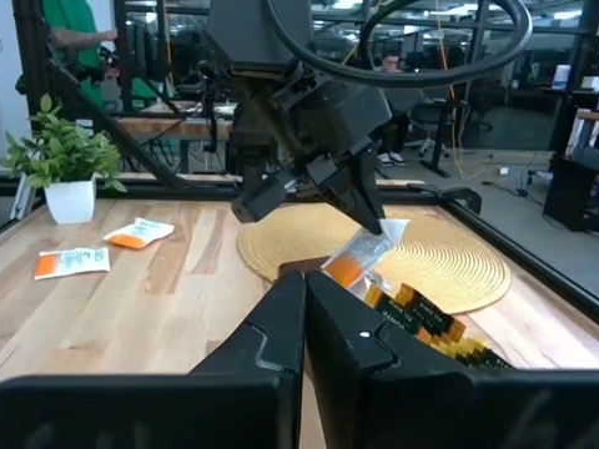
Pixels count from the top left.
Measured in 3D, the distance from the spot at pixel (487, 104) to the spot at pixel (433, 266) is 424 centimetres.
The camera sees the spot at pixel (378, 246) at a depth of 35 centimetres.
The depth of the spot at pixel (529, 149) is 429 centimetres.
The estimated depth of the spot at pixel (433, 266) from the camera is 53 centimetres.
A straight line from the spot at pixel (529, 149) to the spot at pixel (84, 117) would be 458 centimetres long.
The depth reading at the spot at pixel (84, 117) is 65 centimetres.
